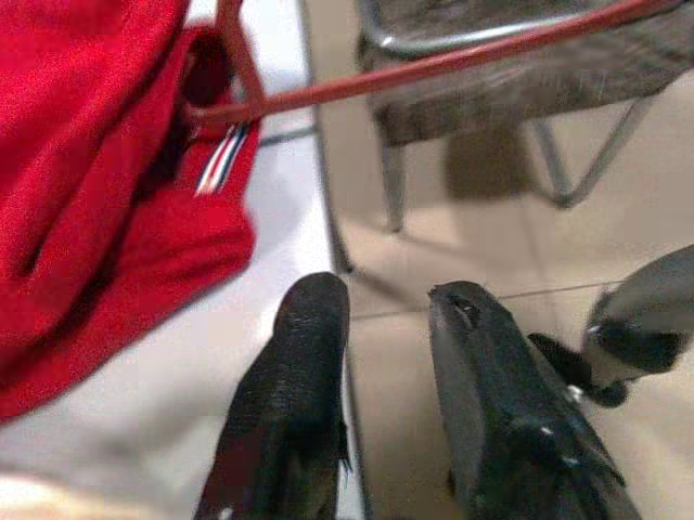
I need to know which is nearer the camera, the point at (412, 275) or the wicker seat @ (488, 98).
The wicker seat @ (488, 98)

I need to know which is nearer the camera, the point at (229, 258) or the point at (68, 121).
The point at (68, 121)

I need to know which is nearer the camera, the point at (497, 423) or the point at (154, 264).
The point at (497, 423)

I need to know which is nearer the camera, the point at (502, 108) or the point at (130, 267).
The point at (130, 267)

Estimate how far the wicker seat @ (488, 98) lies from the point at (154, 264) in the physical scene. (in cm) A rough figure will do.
56 cm

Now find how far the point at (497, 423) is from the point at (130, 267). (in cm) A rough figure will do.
15 cm

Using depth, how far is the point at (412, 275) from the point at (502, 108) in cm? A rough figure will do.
41 cm

